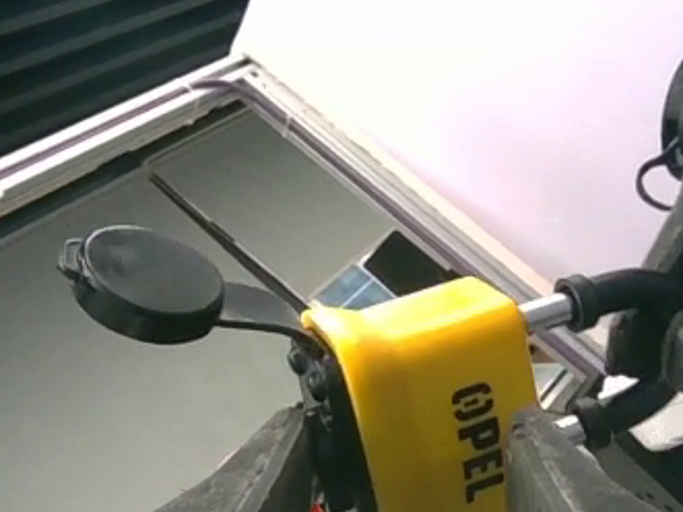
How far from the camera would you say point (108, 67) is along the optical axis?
3.653m

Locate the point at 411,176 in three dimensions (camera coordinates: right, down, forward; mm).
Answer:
(76, -82, 943)

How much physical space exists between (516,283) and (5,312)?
260.3 centimetres

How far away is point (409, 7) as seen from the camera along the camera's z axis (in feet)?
2.807

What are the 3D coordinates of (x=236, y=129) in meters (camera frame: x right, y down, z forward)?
(-0.446, -0.546, 3.984)

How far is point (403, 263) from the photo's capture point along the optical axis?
1097mm

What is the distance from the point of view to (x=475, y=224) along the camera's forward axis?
92.4 cm

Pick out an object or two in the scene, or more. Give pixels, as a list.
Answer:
- strap (256, 304)

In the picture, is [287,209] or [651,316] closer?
[651,316]

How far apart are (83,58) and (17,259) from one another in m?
0.825

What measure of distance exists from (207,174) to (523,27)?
3.042 m

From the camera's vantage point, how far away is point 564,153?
826 millimetres

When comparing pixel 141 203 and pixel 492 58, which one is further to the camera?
pixel 141 203

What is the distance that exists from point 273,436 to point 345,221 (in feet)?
11.933

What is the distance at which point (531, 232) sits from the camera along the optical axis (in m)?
0.888

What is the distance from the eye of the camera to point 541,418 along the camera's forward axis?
13.0cm

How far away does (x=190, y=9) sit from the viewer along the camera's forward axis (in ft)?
12.533
